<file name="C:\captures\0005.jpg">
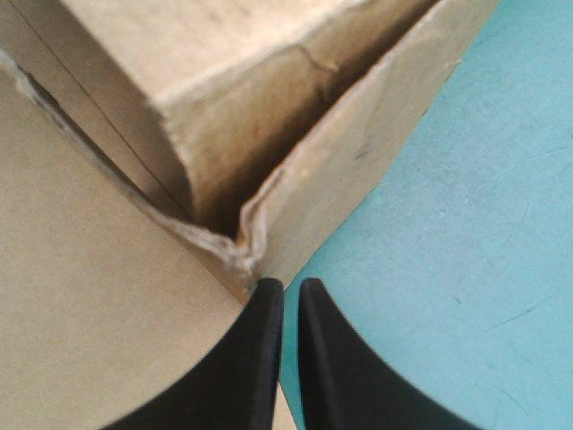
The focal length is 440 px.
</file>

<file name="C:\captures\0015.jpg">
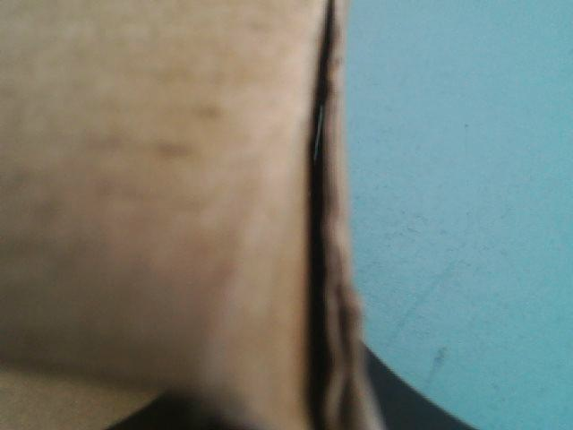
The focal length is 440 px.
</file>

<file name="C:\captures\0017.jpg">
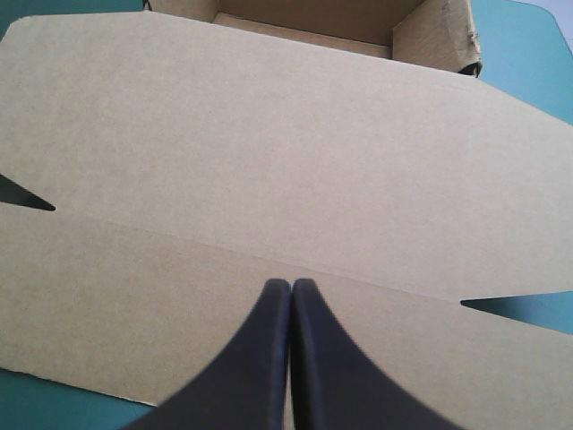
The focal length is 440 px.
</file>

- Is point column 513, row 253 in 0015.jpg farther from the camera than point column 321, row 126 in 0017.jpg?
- No
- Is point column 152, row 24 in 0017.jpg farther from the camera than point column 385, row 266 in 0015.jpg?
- Yes
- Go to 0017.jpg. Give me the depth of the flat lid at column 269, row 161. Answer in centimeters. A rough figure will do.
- 32 centimetres
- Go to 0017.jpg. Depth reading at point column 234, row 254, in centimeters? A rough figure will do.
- 29 centimetres
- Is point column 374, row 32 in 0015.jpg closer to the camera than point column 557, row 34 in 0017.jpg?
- Yes
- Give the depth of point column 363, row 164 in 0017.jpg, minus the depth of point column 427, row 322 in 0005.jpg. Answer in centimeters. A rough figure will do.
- 8 centimetres
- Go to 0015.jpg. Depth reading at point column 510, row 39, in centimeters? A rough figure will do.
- 28 centimetres
